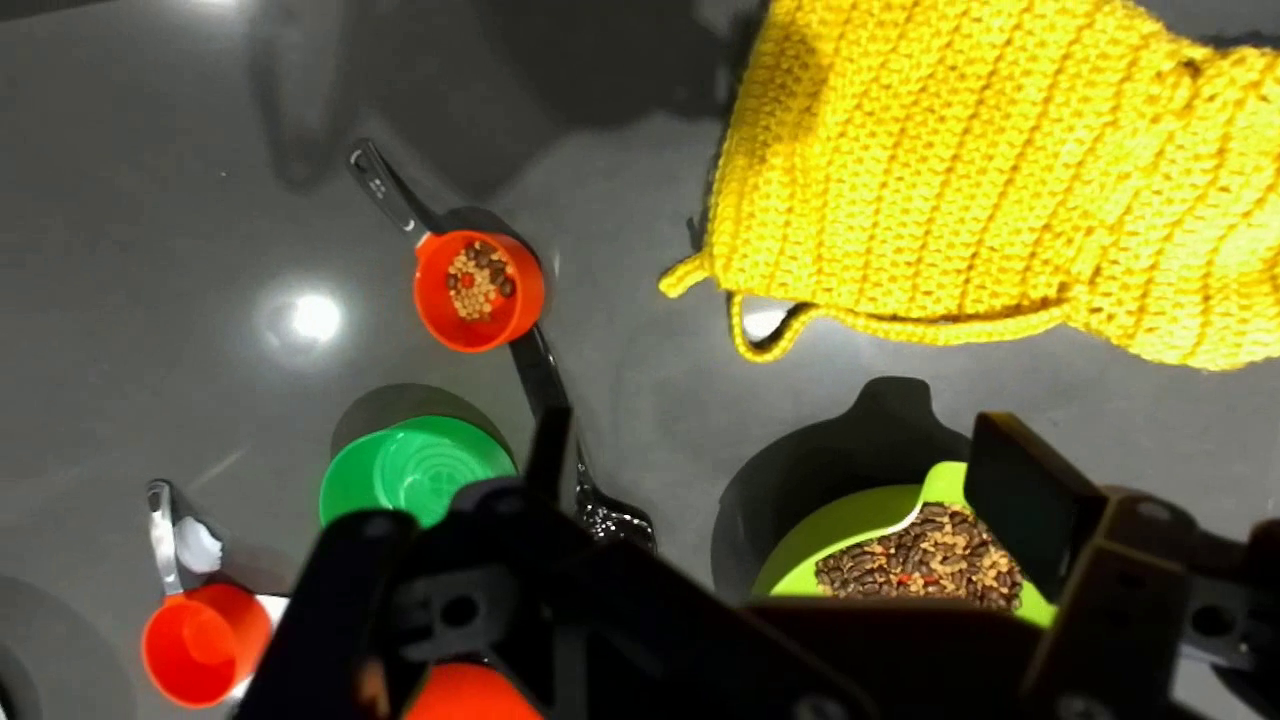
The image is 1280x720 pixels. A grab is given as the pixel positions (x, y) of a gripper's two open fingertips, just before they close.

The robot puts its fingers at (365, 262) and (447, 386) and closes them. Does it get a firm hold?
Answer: No

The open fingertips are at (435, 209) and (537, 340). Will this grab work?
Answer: Yes

